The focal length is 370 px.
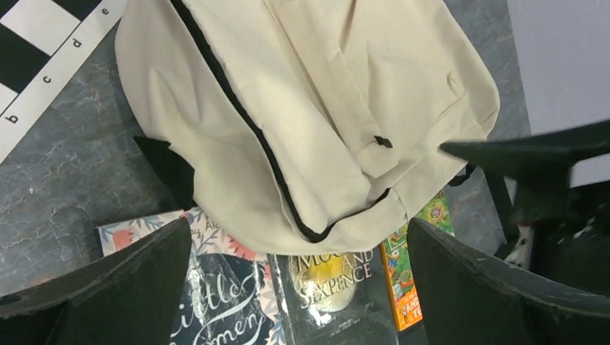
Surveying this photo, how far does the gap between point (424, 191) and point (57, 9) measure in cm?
39.9

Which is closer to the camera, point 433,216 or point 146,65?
point 146,65

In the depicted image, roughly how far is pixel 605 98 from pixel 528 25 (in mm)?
200

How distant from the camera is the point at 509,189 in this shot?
0.633 meters

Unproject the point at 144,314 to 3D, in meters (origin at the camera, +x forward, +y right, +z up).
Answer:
(0.103, -0.045, -0.040)

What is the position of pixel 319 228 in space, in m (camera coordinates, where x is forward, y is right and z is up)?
(0.310, 0.012, -0.047)

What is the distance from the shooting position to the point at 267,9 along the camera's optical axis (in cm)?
37.1

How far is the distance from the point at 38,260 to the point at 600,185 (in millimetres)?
402

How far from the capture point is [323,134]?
342mm

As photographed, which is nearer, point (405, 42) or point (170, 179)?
point (170, 179)

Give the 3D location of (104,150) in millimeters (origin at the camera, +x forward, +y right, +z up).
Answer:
(294, -159, 17)

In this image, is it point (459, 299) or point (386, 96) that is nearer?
point (459, 299)

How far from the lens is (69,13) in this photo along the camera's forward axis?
0.289m

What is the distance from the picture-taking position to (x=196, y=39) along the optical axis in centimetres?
23.9

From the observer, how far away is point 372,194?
1.300ft

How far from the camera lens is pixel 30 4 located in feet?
0.902

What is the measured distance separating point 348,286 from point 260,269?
11.6 centimetres

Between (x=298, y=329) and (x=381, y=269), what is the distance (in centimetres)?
12.7

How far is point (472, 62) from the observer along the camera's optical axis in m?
0.459

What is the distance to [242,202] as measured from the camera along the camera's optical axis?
0.307 m

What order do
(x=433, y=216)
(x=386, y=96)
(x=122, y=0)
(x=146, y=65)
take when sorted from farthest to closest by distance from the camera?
(x=433, y=216) > (x=386, y=96) > (x=122, y=0) > (x=146, y=65)

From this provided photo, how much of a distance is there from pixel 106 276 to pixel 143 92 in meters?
0.225

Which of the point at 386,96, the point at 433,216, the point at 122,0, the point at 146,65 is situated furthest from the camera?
the point at 433,216
